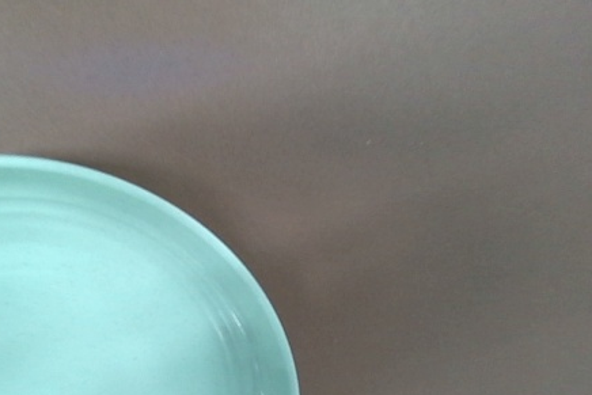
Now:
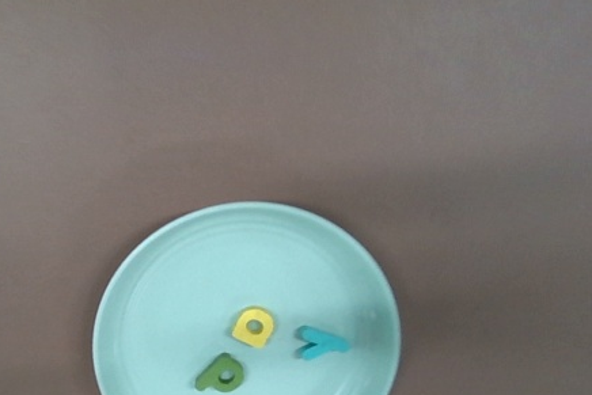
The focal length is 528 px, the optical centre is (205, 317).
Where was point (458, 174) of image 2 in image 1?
[325, 43]
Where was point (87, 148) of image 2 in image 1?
out of view
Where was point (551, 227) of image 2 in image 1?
[501, 109]
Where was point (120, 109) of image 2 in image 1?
out of view
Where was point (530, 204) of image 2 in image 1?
[458, 75]
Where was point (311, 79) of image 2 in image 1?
out of view
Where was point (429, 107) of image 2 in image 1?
out of view
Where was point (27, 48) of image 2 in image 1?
out of view
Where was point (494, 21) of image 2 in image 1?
out of view
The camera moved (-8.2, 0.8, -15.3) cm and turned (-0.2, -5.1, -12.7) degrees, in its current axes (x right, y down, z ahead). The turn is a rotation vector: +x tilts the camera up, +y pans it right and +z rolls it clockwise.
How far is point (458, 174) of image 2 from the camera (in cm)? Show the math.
Same point in image 1: (325, 43)
Lens distortion: small
Corrected for the turn = (325, 43) rotated by (0.2, 5.1, 12.7) degrees = (436, 72)
Shift in y = 72 - 174 = -102 px
Pixels from centre = 72 - 317 = -245 px
Depth = (focal length · move down - pixels from centre · move ahead) / shift = (528 · 0.8 - (-245) · (-15.3)) / (-102) = (422.4 - 3748.5) / (-102) = -3326.1 / (-102) = 32.6 cm
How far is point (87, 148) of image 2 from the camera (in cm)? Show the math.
Same point in image 1: out of view, so can't triangulate
Depth by eye ≈ 32.2 cm
